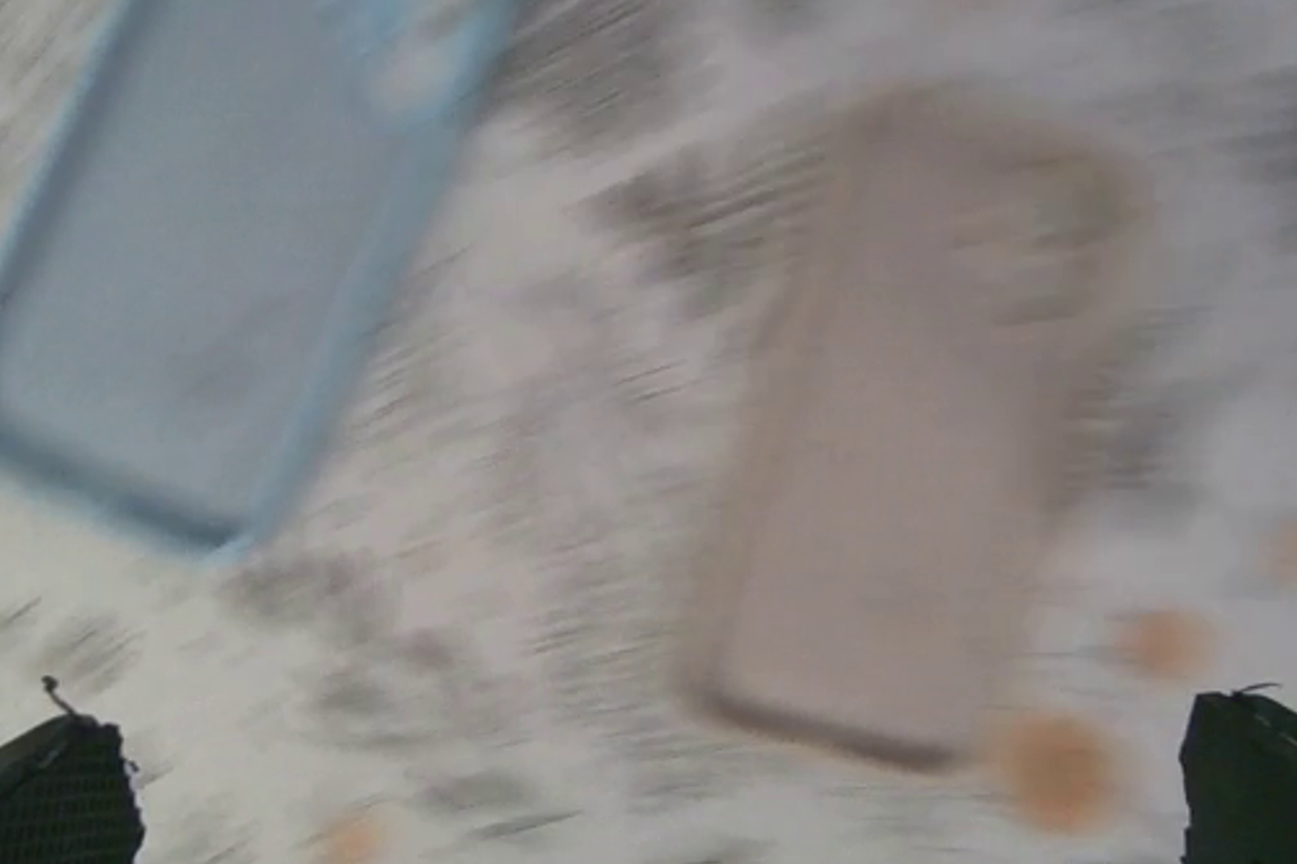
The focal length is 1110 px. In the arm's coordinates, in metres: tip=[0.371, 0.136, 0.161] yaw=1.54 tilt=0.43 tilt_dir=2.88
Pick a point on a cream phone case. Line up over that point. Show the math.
Cream phone case: pixel (955, 300)
Where the gripper would land: (602, 508)
Gap right in the picture ≈ 0.084 m
Gap up in the picture ≈ 0.048 m
Picture right, in the arm's axes = (cos(yaw), sin(yaw)) = (cos(1.54), sin(1.54)) = (0.031, 1.000)
Picture up, in the arm's axes = (-sin(yaw), cos(yaw)) = (-1.000, 0.031)
Move = gap right · picture right + gap up · picture up = 0.084 · (0.031, 1.000) + 0.048 · (-1.000, 0.031) = (-0.045, 0.085) m
Target = tip + move = (0.371, 0.136) + (-0.045, 0.085) = (0.326, 0.221) m
Distance to move = √((-0.045)² + 0.085²) = 0.096 m
Lined up before moving (within 0.02 m)? 0.096 ≥ 0.02, so no
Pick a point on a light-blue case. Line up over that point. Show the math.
Light-blue case: pixel (163, 341)
Where the gripper would land: (602, 508)
Gap right in the picture ≈ -0.098 m
Gap up in the picture ≈ 0.039 m
Picture right, in the arm's axes = (cos(yaw), sin(yaw)) = (cos(1.54), sin(1.54)) = (0.031, 1.000)
Picture up, in the arm's axes = (-sin(yaw), cos(yaw)) = (-1.000, 0.031)
Move = gap right · picture right + gap up · picture up = -0.098 · (0.031, 1.000) + 0.039 · (-1.000, 0.031) = (-0.042, -0.097) m
Target = tip + move = (0.371, 0.136) + (-0.042, -0.097) = (0.329, 0.039) m
Distance to move = √((-0.042)² + (-0.097)²) = 0.106 m
Lined up before moving (within 0.02 m)? 0.106 ≥ 0.02, so no
